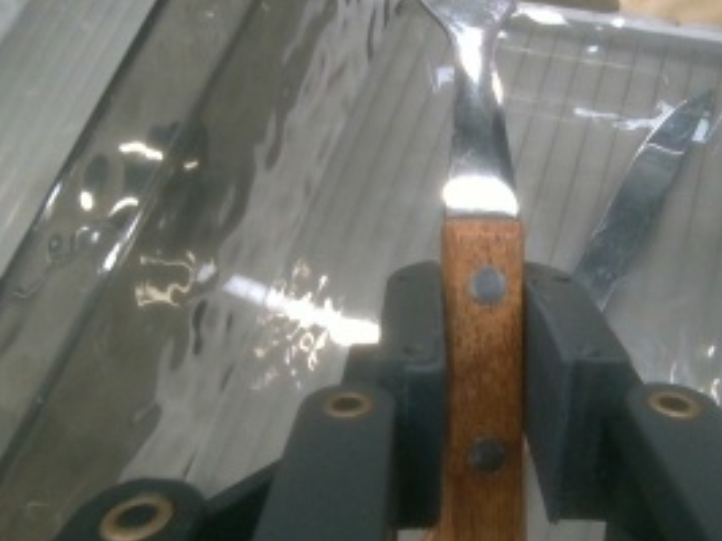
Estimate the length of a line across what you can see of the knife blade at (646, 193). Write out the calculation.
Actual size ≈ 1.5 cm
Endpoints: (625, 181), (663, 203)
Size in the image = √((663 − 625)² + (203 − 181)²) = 44 px
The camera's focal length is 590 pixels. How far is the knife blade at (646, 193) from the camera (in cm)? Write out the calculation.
Depth = focal length × actual size ÷ size in the image = 590 × 1.5 ÷ 44 = 20.1 cm
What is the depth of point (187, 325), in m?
0.17
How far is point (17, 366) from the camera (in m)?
0.13
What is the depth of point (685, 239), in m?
0.20
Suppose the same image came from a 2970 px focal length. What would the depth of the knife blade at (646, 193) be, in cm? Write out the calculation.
Depth = focal length × actual size ÷ size in the image = 2970 × 1.5 ÷ 44 = 101.2 cm
